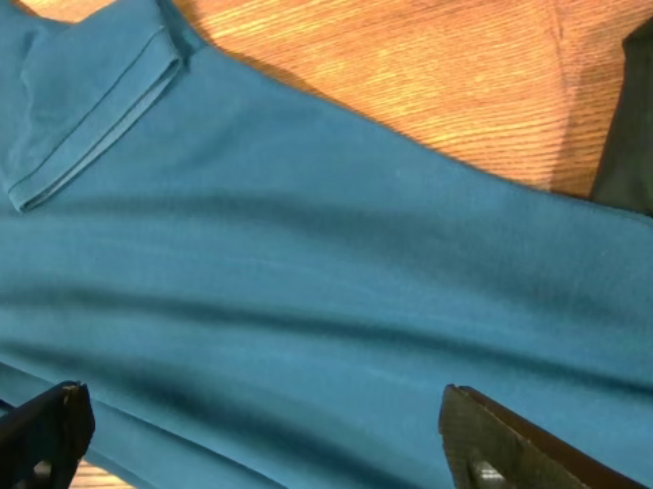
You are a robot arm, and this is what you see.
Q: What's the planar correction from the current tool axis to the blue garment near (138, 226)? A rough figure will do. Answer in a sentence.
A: Shift 87 mm left and 42 mm down.
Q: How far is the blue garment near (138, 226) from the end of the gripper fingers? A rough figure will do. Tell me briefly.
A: Roughly 225 mm.
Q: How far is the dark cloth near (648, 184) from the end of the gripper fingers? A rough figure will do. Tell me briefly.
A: Roughly 220 mm.
